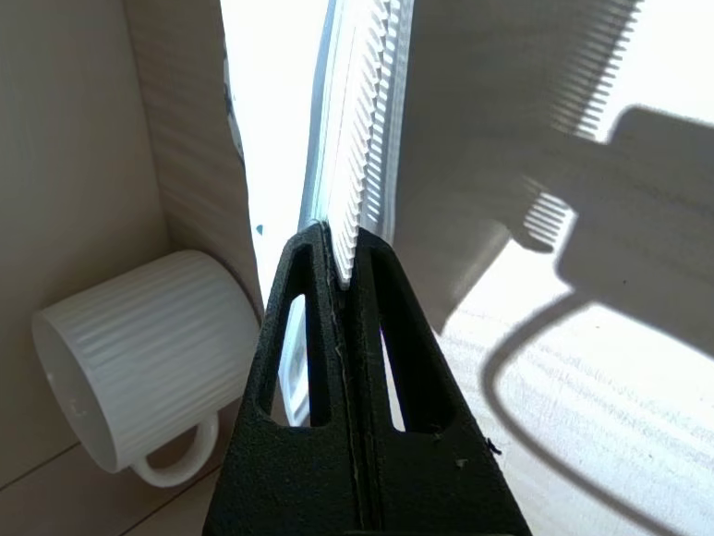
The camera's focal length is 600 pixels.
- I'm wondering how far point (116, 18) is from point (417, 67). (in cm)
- Roughly 18.6 cm.
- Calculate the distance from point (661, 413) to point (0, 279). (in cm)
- Roughly 29.7 cm.
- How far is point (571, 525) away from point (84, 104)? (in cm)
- Roughly 29.2 cm.
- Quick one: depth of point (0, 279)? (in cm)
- Roughly 29.6 cm.
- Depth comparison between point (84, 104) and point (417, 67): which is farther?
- Point (84, 104).
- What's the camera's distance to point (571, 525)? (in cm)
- Roughly 23.0 cm.
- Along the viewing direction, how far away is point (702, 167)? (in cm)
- Roughly 15.8 cm.
